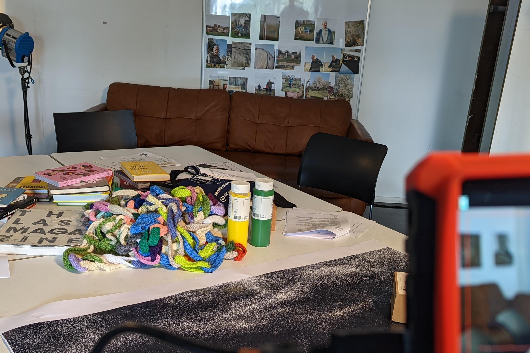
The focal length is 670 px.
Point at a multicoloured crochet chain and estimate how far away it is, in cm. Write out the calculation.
Position in the image: (153, 231)
Endpoints: (65, 251), (241, 246)
Size in the image = sqrt((241 - 65)^2 + (251 - 246)^2) = 176 px
Real size ≈ 41.9 cm
Distance from the camera = focal length * real size / size in the image = 670 * 41.9 / 176 = 159.5 cm
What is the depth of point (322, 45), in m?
4.094
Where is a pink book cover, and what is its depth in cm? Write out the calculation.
Position in the image: (72, 174)
Endpoints: (36, 178), (111, 170)
Size in the image = sqrt((111 - 36)^2 + (178 - 170)^2) = 75 px
Real size ≈ 22.8 cm
Distance from the camera = focal length * real size / size in the image = 670 * 22.8 / 75 = 203.7 cm
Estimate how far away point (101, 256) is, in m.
1.537
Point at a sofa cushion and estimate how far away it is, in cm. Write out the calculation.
Position in the image: (174, 114)
Endpoints: (107, 100), (226, 126)
Size in the image = sqrt((226 - 107)^2 + (126 - 100)^2) = 122 px
Real size ≈ 70.7 cm
Distance from the camera = focal length * real size / size in the image = 670 * 70.7 / 122 = 388.3 cm
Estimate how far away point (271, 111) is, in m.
3.899
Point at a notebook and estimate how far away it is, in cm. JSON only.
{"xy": [39, 231], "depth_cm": 167.2}
